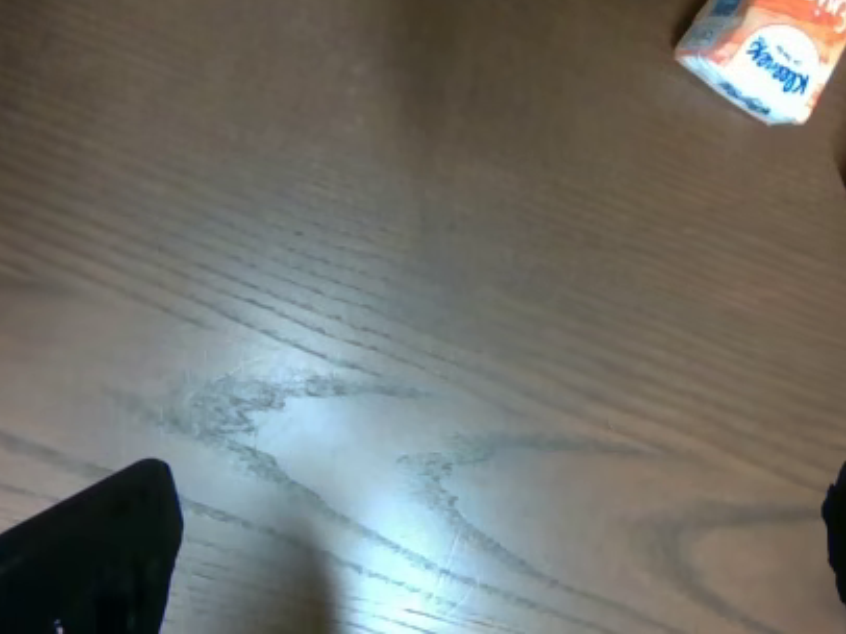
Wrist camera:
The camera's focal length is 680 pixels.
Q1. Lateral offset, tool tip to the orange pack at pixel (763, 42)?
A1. From here, 98 millimeters to the right.

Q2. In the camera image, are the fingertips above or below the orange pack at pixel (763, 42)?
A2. The fingertips appear below the orange pack at pixel (763, 42) in the camera image.

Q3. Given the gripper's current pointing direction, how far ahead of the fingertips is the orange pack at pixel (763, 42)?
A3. It's 186 millimeters.

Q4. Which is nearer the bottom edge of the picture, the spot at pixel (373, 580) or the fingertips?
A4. The spot at pixel (373, 580) is closer to the bottom edge than the fingertips.

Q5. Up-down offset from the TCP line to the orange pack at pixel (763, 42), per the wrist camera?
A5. Target offset 35 millimeters up.

